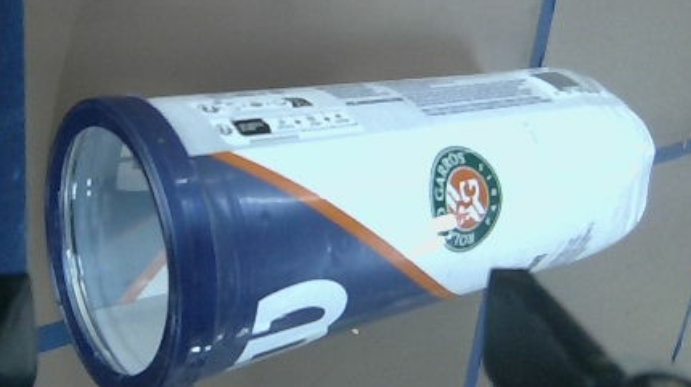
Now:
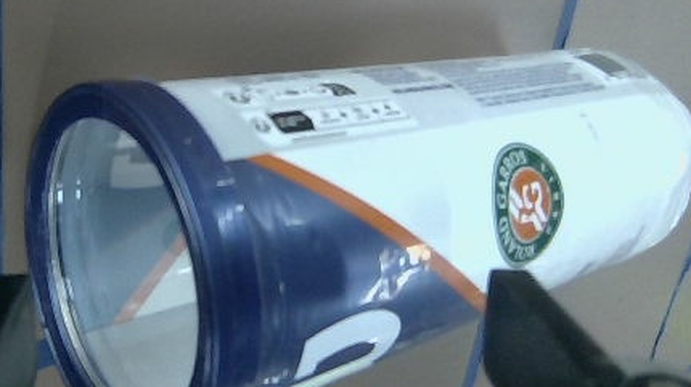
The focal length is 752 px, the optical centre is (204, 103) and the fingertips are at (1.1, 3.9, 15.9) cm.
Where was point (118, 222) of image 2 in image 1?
[123, 214]
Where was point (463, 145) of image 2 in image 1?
[405, 147]
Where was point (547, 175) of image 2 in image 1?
[484, 174]
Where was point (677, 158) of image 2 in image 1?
[627, 163]
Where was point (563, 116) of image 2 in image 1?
[504, 124]
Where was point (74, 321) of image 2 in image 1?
[83, 300]
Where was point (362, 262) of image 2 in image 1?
[308, 240]
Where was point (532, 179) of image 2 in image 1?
[470, 176]
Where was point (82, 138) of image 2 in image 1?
[91, 146]
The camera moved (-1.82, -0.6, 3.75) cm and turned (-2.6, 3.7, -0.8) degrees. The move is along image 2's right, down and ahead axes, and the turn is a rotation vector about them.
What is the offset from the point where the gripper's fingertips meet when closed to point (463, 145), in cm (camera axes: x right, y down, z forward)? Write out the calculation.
Same point in image 1: (405, 147)
Lens distortion: small
With the camera's turn undone = (405, 147) rotated by (2.6, -3.7, 0.8) degrees = (353, 115)
Parallax in x = 353 - 463 = -110 px
Pixels from centre = 353 - 204 = 149 px
Depth = (focal length * move right - pixels from centre * move ahead) / parallax = (752 * (-1.82) - 149 * 3.75) / (-110) = (-1368.64 - 558.75) / (-110) = -1927.39 / (-110) = 17.5 cm
Right of the camera = (x - centre x) * depth / focal length = (463 - 204) * 17.5 / 752 = 6.0 cm
Down from the camera = (y - centre y) * depth / focal length = (145 - 103) * 17.5 / 752 = 1.0 cm
From the fingertips = (right, down, depth) - fingertips = (6.0, 1.0, 17.5) - (1.1, 3.9, 15.9) = (4.9, -2.9, 1.6) cm
Between the fingers? no
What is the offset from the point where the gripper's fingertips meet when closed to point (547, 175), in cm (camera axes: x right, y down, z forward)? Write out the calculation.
Same point in image 1: (484, 174)
Lens distortion: small
With the camera's turn undone = (484, 174) rotated by (2.6, -3.7, 0.8) degrees = (428, 142)
Parallax in x = 428 - 547 = -119 px
Pixels from centre = 428 - 204 = 224 px
Depth = (focal length * move right - pixels from centre * move ahead) / parallax = (752 * (-1.82) - 224 * 3.75) / (-119) = (-1368.64 - 840) / (-119) = -2208.64 / (-119) = 18.6 cm
Right of the camera = (x - centre x) * depth / focal length = (547 - 204) * 18.6 / 752 = 8.5 cm
Down from the camera = (y - centre y) * depth / focal length = (175 - 103) * 18.6 / 752 = 1.8 cm
From the fingertips = (right, down, depth) - fingertips = (8.5, 1.8, 18.6) - (1.1, 3.9, 15.9) = (7.4, -2.1, 2.7) cm
Between the fingers? no
